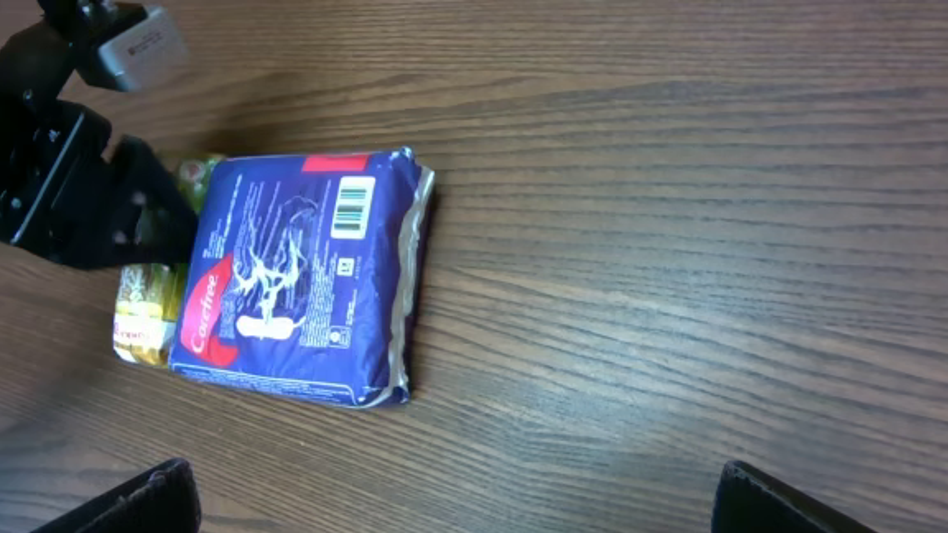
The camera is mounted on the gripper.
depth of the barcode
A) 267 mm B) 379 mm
A)
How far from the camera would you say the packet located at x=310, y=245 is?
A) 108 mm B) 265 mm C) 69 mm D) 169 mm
B)
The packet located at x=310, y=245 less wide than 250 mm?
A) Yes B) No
A)
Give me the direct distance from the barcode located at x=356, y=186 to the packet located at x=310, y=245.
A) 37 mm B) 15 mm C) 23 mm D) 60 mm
A)
